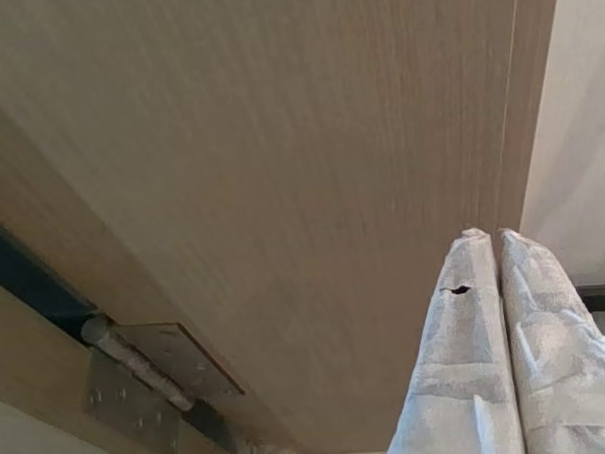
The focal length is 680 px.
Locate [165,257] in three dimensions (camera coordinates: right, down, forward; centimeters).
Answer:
(-6.9, 1.7, 37.2)

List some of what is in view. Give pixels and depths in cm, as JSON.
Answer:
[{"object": "hinged wood door", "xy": [268, 145], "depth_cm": 28.6}]

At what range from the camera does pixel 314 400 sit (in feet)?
1.853

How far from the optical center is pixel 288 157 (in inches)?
11.51

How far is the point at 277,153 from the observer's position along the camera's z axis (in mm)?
290

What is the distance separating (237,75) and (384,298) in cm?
19.0

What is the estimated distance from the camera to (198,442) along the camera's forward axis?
622 millimetres

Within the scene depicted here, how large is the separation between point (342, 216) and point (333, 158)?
44mm

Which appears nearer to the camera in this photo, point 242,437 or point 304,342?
point 304,342

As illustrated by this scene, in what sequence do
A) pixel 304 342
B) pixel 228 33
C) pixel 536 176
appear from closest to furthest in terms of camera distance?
1. pixel 228 33
2. pixel 304 342
3. pixel 536 176

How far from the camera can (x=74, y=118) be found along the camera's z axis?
283 millimetres

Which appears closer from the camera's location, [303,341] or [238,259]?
[238,259]

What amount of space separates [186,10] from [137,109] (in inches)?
2.17

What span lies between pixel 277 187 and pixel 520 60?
4.76 inches

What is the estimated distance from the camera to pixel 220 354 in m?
0.486

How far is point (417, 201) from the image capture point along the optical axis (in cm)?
31.5

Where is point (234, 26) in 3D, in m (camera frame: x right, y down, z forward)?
(-0.020, -0.065, 0.236)

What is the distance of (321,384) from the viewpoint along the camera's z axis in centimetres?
53.4
